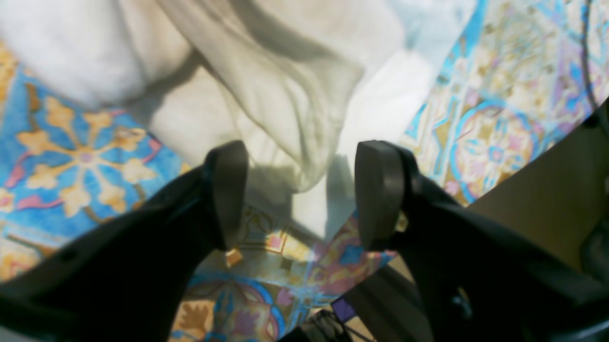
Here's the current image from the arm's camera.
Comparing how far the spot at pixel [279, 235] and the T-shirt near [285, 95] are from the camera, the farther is the spot at pixel [279, 235].
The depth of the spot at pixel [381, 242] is 88 mm.
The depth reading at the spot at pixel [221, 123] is 138 mm.
